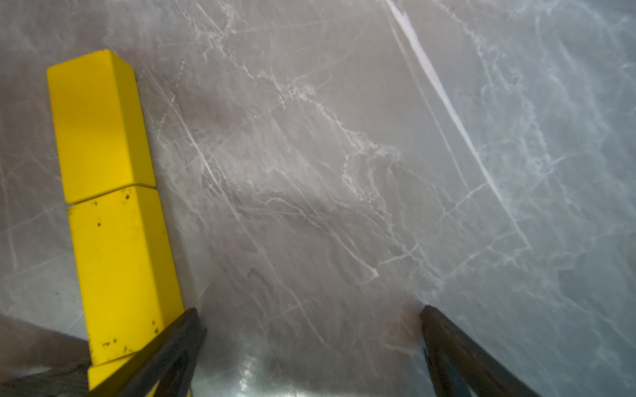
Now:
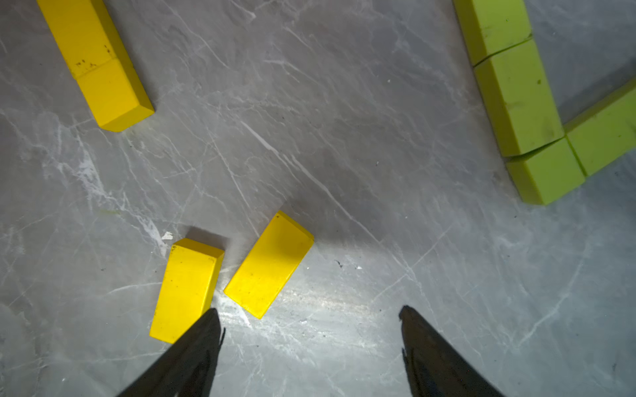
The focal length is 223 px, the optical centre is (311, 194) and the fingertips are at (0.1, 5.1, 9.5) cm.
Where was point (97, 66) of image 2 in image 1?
[133, 352]
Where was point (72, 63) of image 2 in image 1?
[95, 338]
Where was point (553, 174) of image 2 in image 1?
out of view
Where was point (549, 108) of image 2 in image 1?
out of view
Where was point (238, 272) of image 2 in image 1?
out of view
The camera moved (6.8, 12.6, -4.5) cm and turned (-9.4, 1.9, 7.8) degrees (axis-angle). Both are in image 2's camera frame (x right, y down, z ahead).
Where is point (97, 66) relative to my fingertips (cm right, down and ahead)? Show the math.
Match in image 1: (133, 352)
Lens distortion: small
Corrected for the turn = (133, 352) rotated by (9.4, -1.9, -7.8) degrees = (159, 326)
Disparity in y = 326 - 66 = 260 px
Pixels from centre = 326 - 194 = 132 px
Depth = (focal length * move down - pixels from centre * move ahead) / disparity = (223 * 12.6 - 132 * (-4.5)) / 260 = (2809.8 - (-594)) / 260 = 3403.8 / 260 = 13.1 cm
Right of the camera ≈ -12.6 cm
Down from the camera ≈ -7.0 cm
Offset = (right, down, depth) - fingertips = (-12.6, -7.0, 13.1) - (0.1, 5.1, 9.5) = (-12.7, -12.1, 3.6) cm
Would closing now pinch that exact spot? no
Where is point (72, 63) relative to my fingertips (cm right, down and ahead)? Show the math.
Match in image 1: (95, 338)
Lens distortion: small
Corrected for the turn = (95, 338) rotated by (9.4, -1.9, -7.8) degrees = (120, 320)
Disparity in y = 320 - 63 = 257 px
Pixels from centre = 320 - 194 = 126 px
Depth = (focal length * move down - pixels from centre * move ahead) / disparity = (223 * 12.6 - 126 * (-4.5)) / 257 = (2809.8 - (-567)) / 257 = 3376.8 / 257 = 13.1 cm
Right of the camera ≈ -14.1 cm
Down from the camera ≈ -7.2 cm
Offset = (right, down, depth) - fingertips = (-14.1, -7.2, 13.1) - (0.1, 5.1, 9.5) = (-14.2, -12.3, 3.6) cm
Would closing now pinch that exact spot? no
